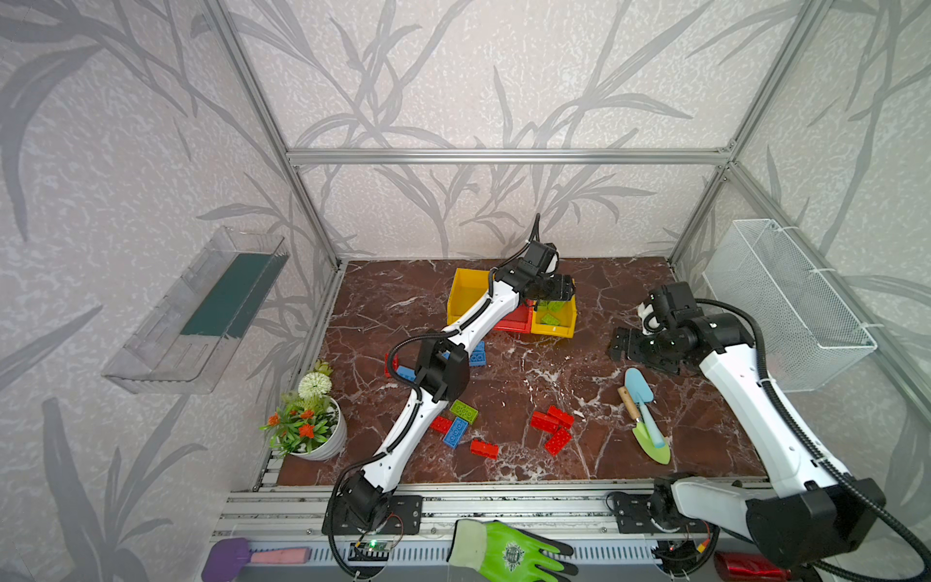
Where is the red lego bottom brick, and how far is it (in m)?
(478, 446), 0.814 m
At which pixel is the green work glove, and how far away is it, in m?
(499, 552), 0.700 m
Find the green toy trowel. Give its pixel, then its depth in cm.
(640, 430), 85.9 cm
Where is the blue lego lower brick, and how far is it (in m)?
(455, 433), 0.845 m
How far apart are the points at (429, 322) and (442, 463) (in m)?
0.40
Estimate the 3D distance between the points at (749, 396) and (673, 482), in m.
0.29
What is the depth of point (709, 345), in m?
0.50
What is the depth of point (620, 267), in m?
1.21
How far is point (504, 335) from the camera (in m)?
1.04
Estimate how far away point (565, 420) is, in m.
0.86
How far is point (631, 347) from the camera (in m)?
0.68
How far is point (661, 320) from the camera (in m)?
0.61
